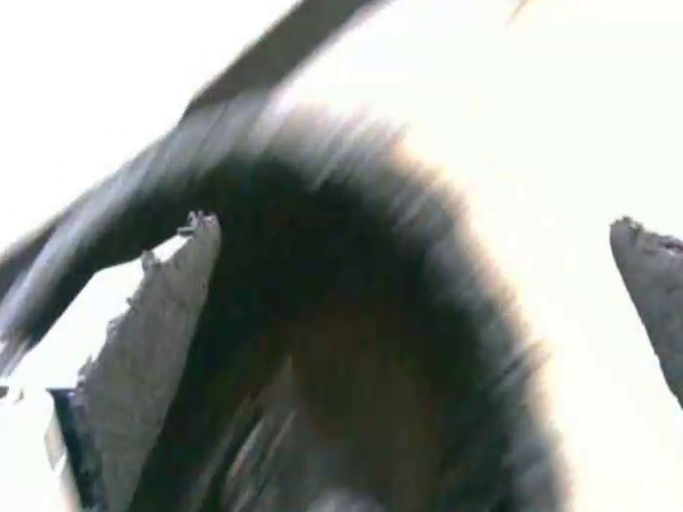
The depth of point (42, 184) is 20 inches.
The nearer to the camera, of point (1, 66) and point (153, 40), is point (1, 66).
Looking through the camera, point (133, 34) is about 21 inches away.
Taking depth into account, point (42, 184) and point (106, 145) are 3 inches apart.
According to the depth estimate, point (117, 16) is 21 inches from the camera.
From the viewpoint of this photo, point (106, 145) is 21 inches away.
